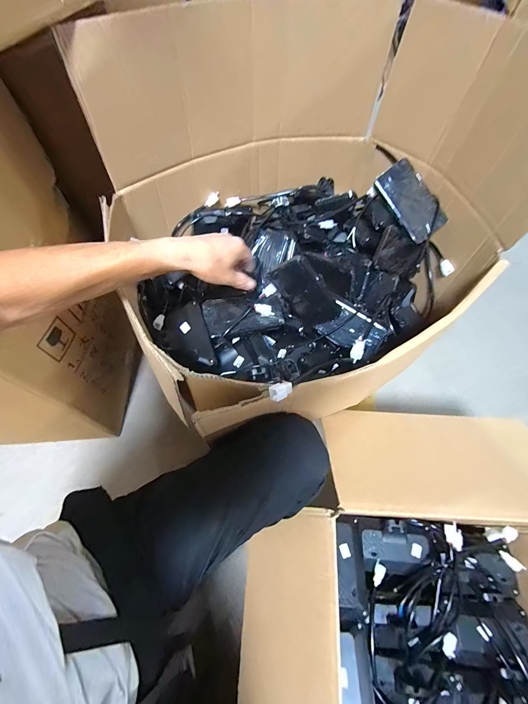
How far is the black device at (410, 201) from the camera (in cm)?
61.4
